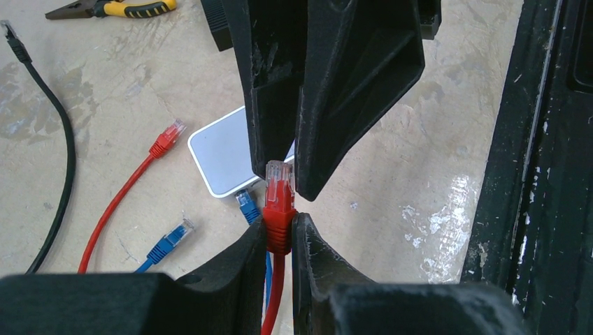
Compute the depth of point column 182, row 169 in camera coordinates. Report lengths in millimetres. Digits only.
286

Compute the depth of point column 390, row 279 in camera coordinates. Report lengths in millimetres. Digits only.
240

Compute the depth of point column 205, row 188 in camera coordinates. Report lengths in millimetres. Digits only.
278

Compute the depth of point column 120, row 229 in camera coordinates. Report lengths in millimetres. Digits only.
272

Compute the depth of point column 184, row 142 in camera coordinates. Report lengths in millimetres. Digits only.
295

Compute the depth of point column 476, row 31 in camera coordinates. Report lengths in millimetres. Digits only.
307

